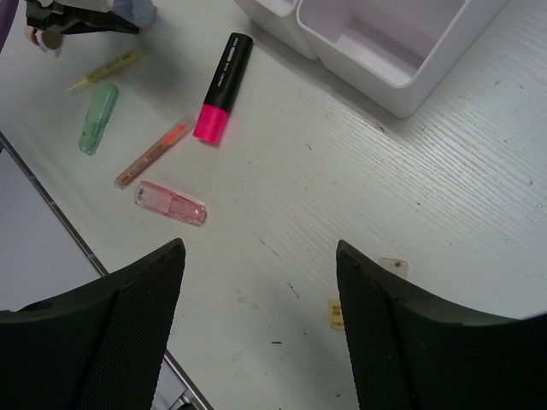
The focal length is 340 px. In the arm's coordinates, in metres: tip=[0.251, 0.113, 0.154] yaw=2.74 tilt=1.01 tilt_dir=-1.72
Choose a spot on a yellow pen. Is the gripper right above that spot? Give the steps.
Yellow pen: at (128, 59)
Where the gripper would land: (330, 241)
Gap right in the image ≈ -0.220 m
Gap up in the image ≈ 0.198 m
Image right, in the arm's axes = (cos(yaw), sin(yaw)) = (cos(2.74), sin(2.74)) = (-0.920, 0.391)
Image up, in the arm's axes = (-sin(yaw), cos(yaw)) = (-0.391, -0.920)
Move = gap right × image right + gap up × image up = -0.220 × (-0.920, 0.391) + 0.198 × (-0.391, -0.920) = (0.125, -0.268) m
Target = tip + move = (0.251, 0.113) + (0.125, -0.268) = (0.376, -0.155) m
Length of the move = √(0.125² + (-0.268)²) = 0.296 m
Lined up (within 0.02 m)? 0.296 ≥ 0.02, so no
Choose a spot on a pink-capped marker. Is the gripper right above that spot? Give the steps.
Pink-capped marker: at (152, 196)
Where the gripper would land: (330, 241)
Gap right in the image ≈ -0.178 m
Gap up in the image ≈ 0.043 m
Image right, in the arm's axes = (cos(yaw), sin(yaw)) = (cos(2.74), sin(2.74)) = (-0.920, 0.391)
Image up, in the arm's axes = (-sin(yaw), cos(yaw)) = (-0.391, -0.920)
Move = gap right × image right + gap up × image up = -0.178 × (-0.920, 0.391) + 0.043 × (-0.391, -0.920) = (0.147, -0.109) m
Target = tip + move = (0.251, 0.113) + (0.147, -0.109) = (0.398, 0.004) m
Length of the move = √(0.147² + (-0.109)²) = 0.183 m
Lined up (within 0.02 m)? 0.183 ≥ 0.02, so no
